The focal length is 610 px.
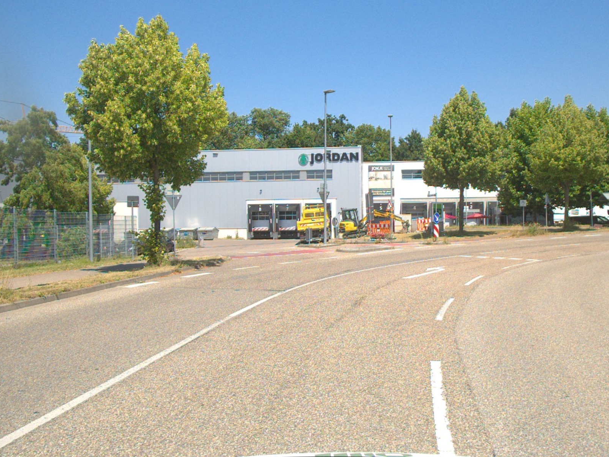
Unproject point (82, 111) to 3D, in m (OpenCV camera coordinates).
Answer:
(-6.73, -3.40, 18.95)

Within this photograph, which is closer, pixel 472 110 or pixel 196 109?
pixel 196 109

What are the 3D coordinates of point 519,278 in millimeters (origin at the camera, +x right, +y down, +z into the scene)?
(5879, 1299, 16591)

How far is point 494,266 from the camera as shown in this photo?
20.9m

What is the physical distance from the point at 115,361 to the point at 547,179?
43.1 metres

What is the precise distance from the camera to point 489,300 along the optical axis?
12.0 m

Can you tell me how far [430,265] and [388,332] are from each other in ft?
43.3

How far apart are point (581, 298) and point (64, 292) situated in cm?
1035

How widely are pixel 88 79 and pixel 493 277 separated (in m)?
12.9

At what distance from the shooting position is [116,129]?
17257 millimetres

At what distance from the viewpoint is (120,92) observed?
18.4 metres

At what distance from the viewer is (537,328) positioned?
883cm

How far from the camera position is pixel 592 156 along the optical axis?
138 ft

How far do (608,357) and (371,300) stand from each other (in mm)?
5514

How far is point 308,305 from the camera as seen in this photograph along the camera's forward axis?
11339 mm

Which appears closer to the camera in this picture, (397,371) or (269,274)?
(397,371)

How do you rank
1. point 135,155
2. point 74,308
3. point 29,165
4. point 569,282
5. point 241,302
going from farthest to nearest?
point 29,165 → point 135,155 → point 569,282 → point 241,302 → point 74,308

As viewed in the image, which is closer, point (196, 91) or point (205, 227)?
point (196, 91)

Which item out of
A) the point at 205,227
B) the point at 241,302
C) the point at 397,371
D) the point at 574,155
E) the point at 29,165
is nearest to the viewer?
the point at 397,371

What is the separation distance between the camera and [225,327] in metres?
9.05

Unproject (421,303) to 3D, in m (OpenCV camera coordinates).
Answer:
(2.22, 1.35, 11.56)

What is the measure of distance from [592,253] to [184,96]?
751 inches

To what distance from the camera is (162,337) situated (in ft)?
27.5
